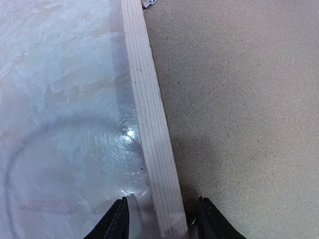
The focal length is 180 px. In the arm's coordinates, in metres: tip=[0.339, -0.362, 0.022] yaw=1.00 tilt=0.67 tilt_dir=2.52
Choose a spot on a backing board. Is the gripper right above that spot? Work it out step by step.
Backing board: at (239, 99)
Going straight down, the gripper lands at: (161, 206)
Gap right in the image ≈ 0.053 m
Gap up in the image ≈ 0.065 m
Image right, in the arm's axes = (cos(yaw), sin(yaw)) = (cos(1.00), sin(1.00)) = (0.540, 0.841)
Image up, in the arm's axes = (-sin(yaw), cos(yaw)) = (-0.841, 0.540)
Move = gap right · image right + gap up · image up = 0.053 · (0.540, 0.841) + 0.065 · (-0.841, 0.540) = (-0.026, 0.080) m
Goal = tip + move = (0.339, -0.362) + (-0.026, 0.080) = (0.313, -0.282) m
Distance to move = √((-0.026)² + 0.080²) = 0.084 m
Lined up (within 0.02 m)? 0.084 ≥ 0.02, so no
